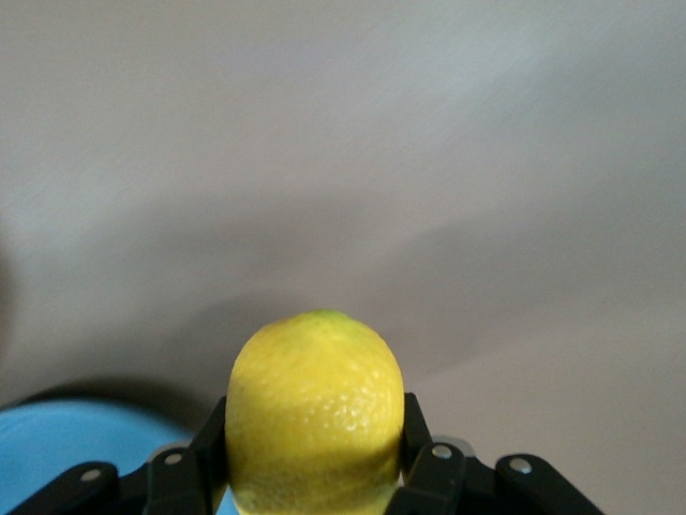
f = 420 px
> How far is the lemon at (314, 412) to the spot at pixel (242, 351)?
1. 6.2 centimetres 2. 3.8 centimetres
2. 3.8 centimetres
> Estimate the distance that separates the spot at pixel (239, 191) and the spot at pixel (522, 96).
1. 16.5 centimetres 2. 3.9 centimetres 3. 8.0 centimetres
1. 16.5 centimetres
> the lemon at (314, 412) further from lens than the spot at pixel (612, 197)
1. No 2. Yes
1. No
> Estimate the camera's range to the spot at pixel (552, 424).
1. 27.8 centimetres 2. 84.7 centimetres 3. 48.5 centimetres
1. 27.8 centimetres
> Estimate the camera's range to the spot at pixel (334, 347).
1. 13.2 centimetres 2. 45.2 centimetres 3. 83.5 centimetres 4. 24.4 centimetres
1. 13.2 centimetres
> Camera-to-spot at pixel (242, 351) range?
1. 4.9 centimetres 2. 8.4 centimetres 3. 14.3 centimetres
3. 14.3 centimetres
